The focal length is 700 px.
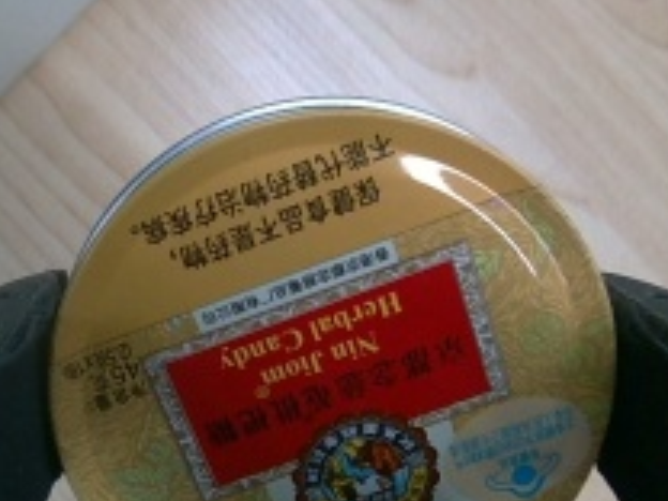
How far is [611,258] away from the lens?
26.8 cm

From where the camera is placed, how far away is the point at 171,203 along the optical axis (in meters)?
0.066

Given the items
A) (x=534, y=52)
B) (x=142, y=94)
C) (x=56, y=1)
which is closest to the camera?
(x=56, y=1)

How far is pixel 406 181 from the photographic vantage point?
0.226 ft

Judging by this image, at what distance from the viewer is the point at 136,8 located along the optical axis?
0.727ft

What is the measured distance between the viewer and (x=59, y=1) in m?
0.187

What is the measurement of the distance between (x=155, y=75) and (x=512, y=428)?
0.184 meters

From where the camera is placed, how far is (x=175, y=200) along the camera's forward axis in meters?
0.066

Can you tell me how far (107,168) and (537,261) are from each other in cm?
18.2

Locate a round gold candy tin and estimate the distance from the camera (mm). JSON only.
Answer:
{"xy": [332, 374], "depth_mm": 72}

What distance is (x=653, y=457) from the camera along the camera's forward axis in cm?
7.9

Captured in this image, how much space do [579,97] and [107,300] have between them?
228 millimetres

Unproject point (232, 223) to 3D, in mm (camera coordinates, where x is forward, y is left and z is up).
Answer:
(67, 10, 3)

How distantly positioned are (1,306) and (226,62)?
165 mm

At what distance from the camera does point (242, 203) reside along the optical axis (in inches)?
2.63

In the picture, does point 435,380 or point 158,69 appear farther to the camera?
point 158,69

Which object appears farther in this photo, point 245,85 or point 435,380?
point 245,85

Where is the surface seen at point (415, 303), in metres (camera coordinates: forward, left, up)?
(0.071, -0.008, -0.005)
